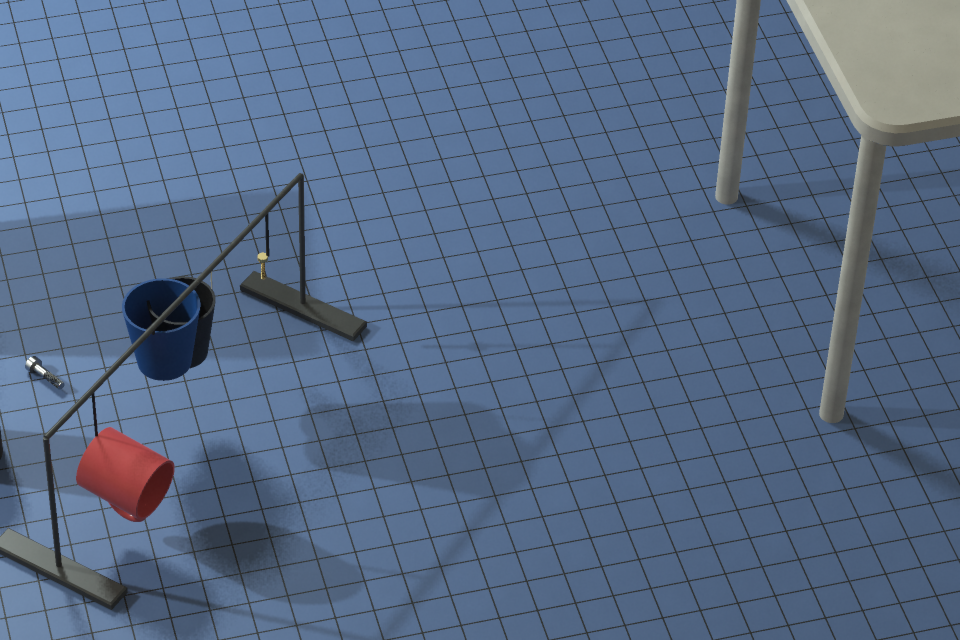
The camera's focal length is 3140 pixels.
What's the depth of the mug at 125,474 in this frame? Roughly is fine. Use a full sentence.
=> The camera depth at the mug at 125,474 is 335 centimetres.
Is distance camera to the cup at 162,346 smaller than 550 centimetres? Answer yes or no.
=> Yes.
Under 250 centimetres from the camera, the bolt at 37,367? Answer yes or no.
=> No.
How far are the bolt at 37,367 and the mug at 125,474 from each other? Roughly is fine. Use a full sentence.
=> Between the bolt at 37,367 and the mug at 125,474, the distance is 32 centimetres.
